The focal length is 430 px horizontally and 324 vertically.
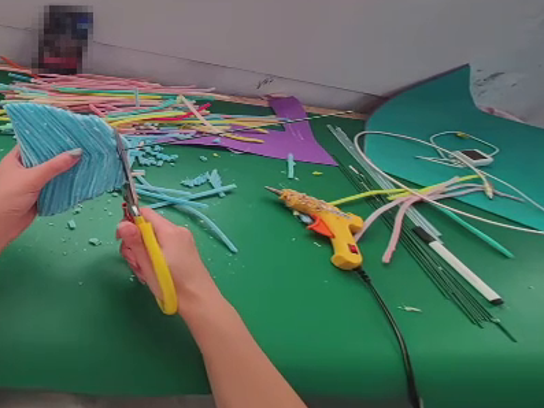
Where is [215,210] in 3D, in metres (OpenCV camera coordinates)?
(-0.065, 0.014, 0.582)

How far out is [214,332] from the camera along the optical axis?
397 millimetres

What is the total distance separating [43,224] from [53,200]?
10.7cm

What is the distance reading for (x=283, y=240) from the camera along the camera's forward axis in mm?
607

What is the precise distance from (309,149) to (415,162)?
0.680 ft

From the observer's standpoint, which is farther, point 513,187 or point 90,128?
point 513,187

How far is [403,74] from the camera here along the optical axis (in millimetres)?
1020

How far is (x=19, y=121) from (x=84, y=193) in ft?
0.339

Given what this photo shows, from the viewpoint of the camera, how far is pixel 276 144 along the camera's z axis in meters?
0.778

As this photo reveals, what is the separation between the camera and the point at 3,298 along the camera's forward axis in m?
0.380

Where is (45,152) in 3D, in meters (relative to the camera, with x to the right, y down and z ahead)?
(-0.182, -0.047, 0.339)

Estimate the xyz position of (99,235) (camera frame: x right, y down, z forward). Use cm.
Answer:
(-17.5, 5.4, 46.8)

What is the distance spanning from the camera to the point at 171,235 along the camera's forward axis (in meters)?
0.400

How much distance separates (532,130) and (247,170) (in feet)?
2.577

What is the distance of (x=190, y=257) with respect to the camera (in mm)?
404

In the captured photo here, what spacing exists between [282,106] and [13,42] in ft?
1.758

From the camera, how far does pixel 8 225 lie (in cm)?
33.2

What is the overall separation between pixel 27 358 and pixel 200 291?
0.176 m

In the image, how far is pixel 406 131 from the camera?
3.417 ft
